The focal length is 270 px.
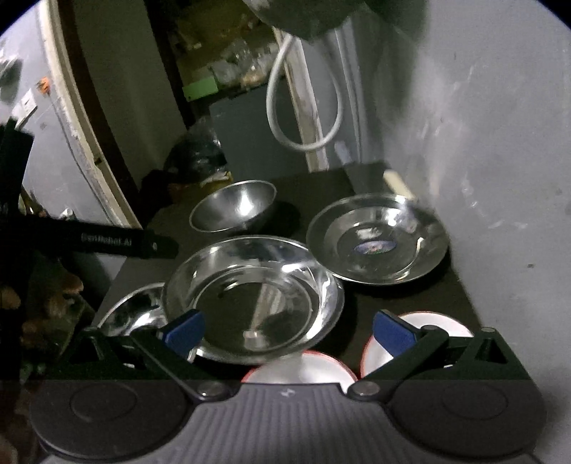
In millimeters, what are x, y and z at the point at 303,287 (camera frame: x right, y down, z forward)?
(12, 39, 254)

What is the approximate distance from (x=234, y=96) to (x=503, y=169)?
1.06 m

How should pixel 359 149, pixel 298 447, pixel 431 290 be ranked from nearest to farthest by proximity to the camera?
pixel 298 447
pixel 431 290
pixel 359 149

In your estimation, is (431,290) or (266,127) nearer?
(431,290)

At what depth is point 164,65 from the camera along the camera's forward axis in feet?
4.59

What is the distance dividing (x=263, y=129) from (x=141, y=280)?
0.86m

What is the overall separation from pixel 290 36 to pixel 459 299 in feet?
1.87

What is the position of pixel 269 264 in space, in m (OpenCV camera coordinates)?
(-0.022, 0.018, 0.278)

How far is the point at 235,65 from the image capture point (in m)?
1.47

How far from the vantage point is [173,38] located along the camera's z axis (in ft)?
4.23

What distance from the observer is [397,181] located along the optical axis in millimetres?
347

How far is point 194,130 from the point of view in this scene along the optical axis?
156.7 cm

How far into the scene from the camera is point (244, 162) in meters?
1.12

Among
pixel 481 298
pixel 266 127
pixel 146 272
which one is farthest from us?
pixel 266 127

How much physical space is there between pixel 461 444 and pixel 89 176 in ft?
3.45

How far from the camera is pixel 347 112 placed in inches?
22.49

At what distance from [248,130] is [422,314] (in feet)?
3.40

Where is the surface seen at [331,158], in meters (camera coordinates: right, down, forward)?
(0.113, -0.248, 0.711)

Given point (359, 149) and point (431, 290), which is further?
point (359, 149)

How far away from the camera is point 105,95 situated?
1.23 meters

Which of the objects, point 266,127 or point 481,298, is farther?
point 266,127

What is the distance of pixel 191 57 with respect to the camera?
1.42 metres

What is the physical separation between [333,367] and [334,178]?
0.35 meters
